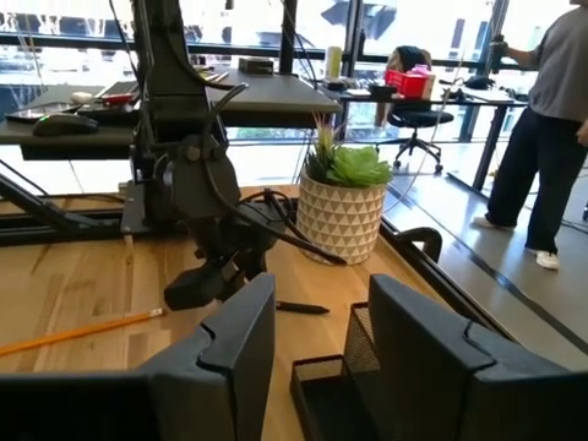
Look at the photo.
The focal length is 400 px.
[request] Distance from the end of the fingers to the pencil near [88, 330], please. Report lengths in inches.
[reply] It measures 16.4in.
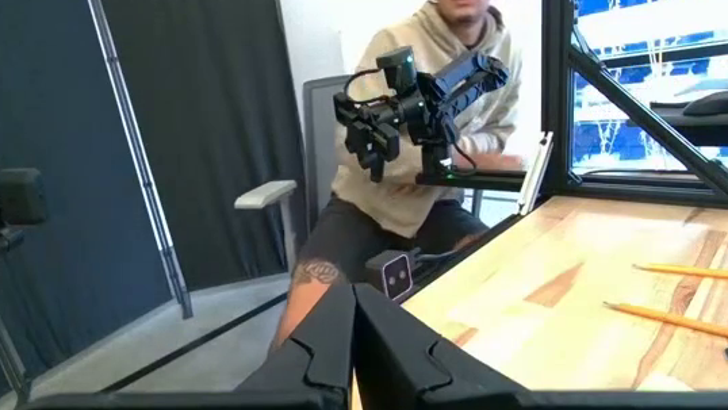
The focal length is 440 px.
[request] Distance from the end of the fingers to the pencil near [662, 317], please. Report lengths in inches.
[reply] It measures 16.2in.
